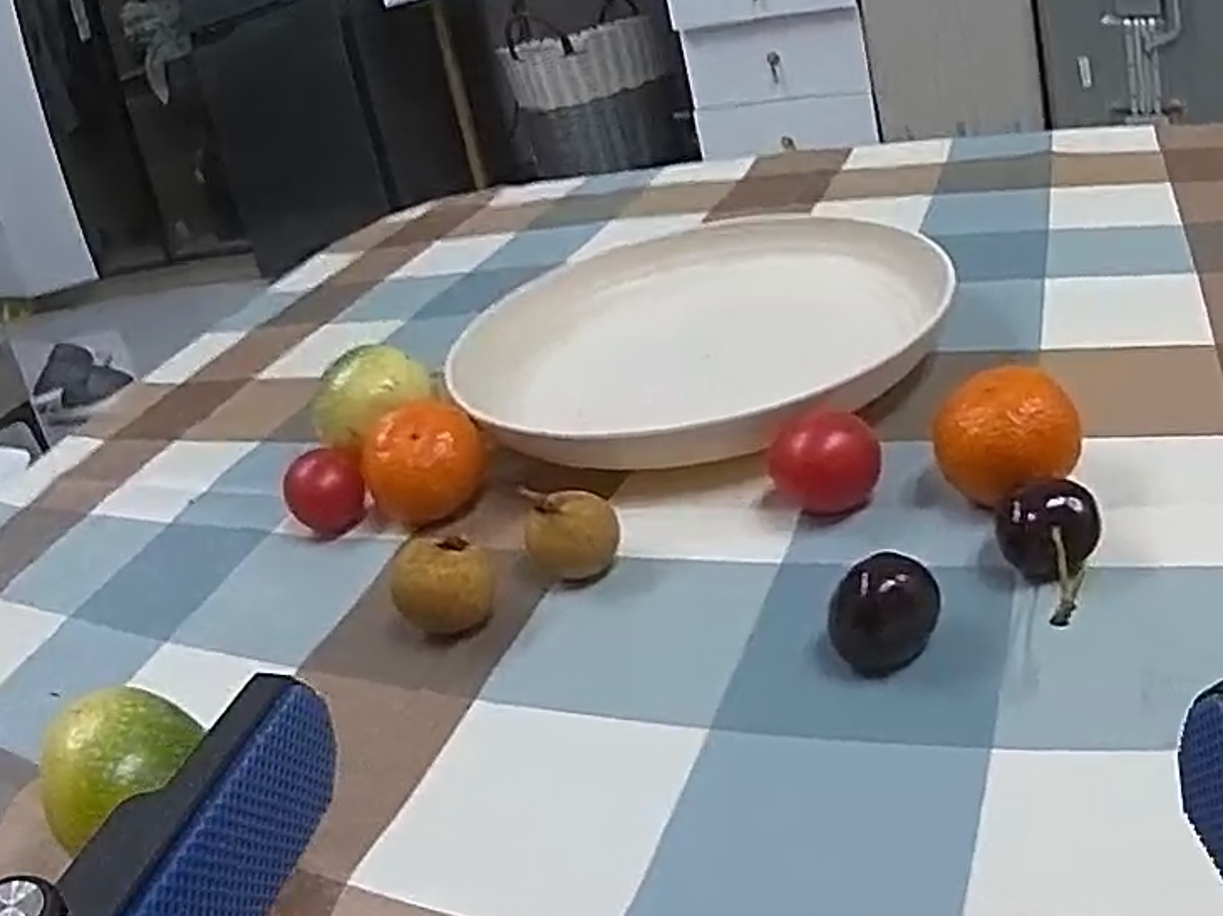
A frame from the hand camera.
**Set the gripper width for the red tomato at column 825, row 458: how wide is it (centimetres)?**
Measured across, the red tomato at column 825, row 458 comes to 3.2 centimetres.

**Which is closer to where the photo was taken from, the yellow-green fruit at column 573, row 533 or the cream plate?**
From the camera's viewpoint, the closer of the yellow-green fruit at column 573, row 533 and the cream plate is the yellow-green fruit.

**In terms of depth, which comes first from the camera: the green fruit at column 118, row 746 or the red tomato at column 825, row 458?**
Measured from the camera, the closer of the green fruit at column 118, row 746 and the red tomato at column 825, row 458 is the green fruit.

